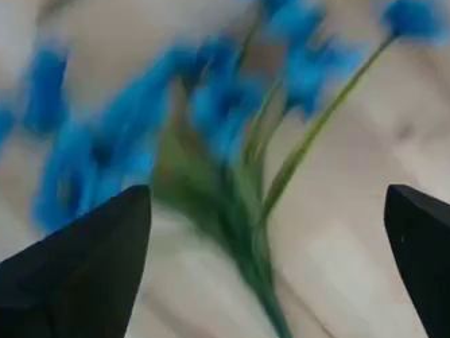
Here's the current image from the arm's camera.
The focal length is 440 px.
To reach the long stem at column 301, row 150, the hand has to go right.
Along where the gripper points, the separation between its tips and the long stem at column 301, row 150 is 11 centimeters.
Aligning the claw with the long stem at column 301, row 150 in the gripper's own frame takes 2 centimeters to the right and 3 centimeters down.
